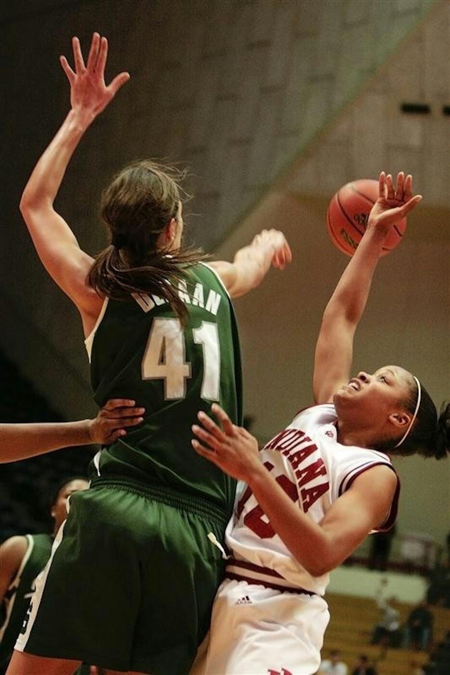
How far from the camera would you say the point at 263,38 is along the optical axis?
1647 centimetres

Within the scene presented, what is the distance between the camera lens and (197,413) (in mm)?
4504

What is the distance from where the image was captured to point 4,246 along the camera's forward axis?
709 inches

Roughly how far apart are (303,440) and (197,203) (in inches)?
477

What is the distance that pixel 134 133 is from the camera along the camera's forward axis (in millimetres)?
16905

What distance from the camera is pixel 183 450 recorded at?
447cm

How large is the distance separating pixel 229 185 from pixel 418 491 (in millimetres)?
4507

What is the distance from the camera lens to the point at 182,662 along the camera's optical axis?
433cm

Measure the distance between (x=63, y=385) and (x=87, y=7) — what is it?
4238mm

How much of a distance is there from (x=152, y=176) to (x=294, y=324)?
1364 cm

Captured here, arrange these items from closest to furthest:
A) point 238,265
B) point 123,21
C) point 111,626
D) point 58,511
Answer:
point 111,626
point 238,265
point 58,511
point 123,21

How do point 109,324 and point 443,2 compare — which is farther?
point 443,2

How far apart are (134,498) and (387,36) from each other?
12.5 meters

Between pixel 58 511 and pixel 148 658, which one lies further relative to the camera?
pixel 58 511

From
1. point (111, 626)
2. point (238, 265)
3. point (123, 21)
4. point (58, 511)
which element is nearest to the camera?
point (111, 626)

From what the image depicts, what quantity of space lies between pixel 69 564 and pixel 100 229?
37.1 ft

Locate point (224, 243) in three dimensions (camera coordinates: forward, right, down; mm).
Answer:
(16847, -6, -861)

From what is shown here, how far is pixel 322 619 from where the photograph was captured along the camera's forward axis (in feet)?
14.7

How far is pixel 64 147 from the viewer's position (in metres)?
5.04

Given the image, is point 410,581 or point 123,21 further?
point 410,581

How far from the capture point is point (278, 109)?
1676 cm

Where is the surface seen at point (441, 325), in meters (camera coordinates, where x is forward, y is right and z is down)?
(18.63, 2.18, -0.12)

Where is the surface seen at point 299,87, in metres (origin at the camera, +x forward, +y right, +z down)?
(16.64, 0.67, -2.25)
